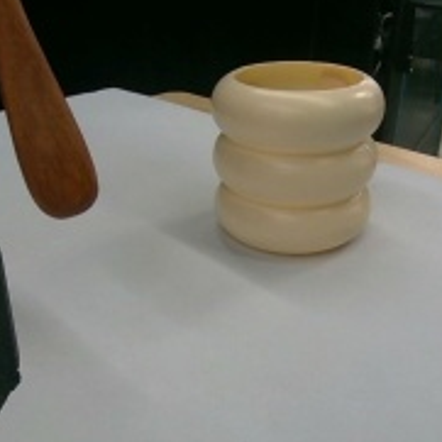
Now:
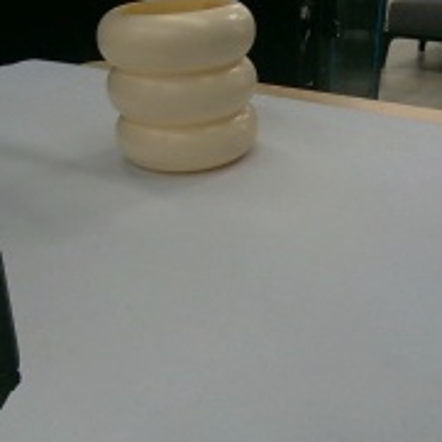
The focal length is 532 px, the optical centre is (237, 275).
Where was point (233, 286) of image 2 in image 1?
[362, 426]
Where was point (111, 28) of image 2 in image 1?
[229, 97]
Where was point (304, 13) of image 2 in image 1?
[377, 44]
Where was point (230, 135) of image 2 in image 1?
[342, 218]
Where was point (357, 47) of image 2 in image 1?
[423, 77]
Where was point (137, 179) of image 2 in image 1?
[236, 256]
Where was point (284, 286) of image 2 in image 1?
[422, 434]
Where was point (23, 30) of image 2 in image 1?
[100, 52]
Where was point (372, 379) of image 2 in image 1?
out of view
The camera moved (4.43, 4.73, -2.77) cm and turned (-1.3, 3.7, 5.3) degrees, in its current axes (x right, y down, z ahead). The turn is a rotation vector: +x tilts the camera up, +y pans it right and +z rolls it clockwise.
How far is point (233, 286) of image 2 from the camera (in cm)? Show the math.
Same point in image 1: (362, 426)
Lens distortion: small
With the camera's turn undone = (362, 426) rotated by (1.3, -3.7, -5.3) degrees = (338, 401)
Parallax in y = 401 − 286 = 115 px
Pixels from centre = 401 − 275 = 126 px
Depth = (focal length × move down − pixels from centre × move ahead) ÷ parallax = (532 × 4.73 − 126 × (-2.77)) ÷ 115 = (2516.36 − (-349.02)) ÷ 115 = 2865.38 ÷ 115 = 24.9 cm
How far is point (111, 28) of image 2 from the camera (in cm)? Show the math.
Same point in image 1: (229, 97)
Lens distortion: small
With the camera's turn undone = (229, 97) rotated by (1.3, -3.7, -5.3) degrees = (177, 86)
Parallax in x = 177 − 111 = 66 px
Pixels from centre = 177 − 237 = -60 px
Depth = (focal length × move right − pixels from centre × move ahead) ÷ parallax = (532 × 4.43 − (-60) × (-2.77)) ÷ 66 = (2356.76 − 166.2) ÷ 66 = 2190.56 ÷ 66 = 33.2 cm
